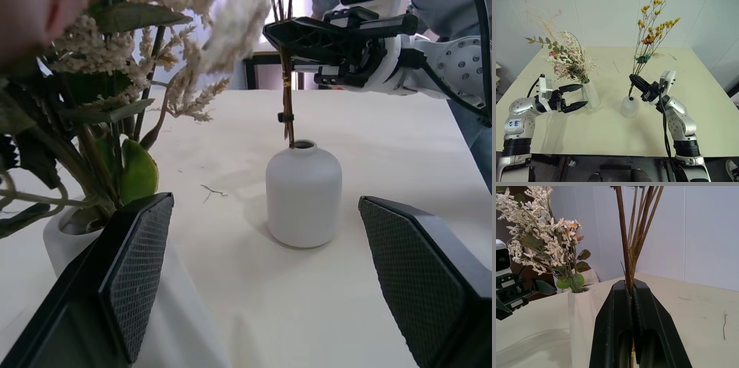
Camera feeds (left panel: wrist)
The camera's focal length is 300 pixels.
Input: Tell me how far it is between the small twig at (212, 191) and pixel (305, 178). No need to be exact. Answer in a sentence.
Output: As the crow flies, the small twig at (212, 191) to pixel (305, 178) is 18cm.
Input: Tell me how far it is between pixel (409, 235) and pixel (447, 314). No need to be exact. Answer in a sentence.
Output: As the crow flies, pixel (409, 235) to pixel (447, 314) is 2cm.
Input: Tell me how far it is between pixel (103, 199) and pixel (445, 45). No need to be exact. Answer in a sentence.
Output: As the crow flies, pixel (103, 199) to pixel (445, 45) is 32cm.
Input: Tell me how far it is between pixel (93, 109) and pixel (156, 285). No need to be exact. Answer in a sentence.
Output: As the crow flies, pixel (93, 109) to pixel (156, 285) is 7cm.
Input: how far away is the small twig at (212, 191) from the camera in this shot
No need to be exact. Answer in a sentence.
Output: The distance between the lens and the small twig at (212, 191) is 44cm.
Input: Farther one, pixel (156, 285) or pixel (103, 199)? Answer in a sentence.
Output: Of pixel (156, 285) and pixel (103, 199), the more distant from the viewpoint is pixel (103, 199).
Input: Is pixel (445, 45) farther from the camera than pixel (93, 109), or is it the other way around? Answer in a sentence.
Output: Of the two, pixel (445, 45) and pixel (93, 109), the farther is pixel (445, 45).
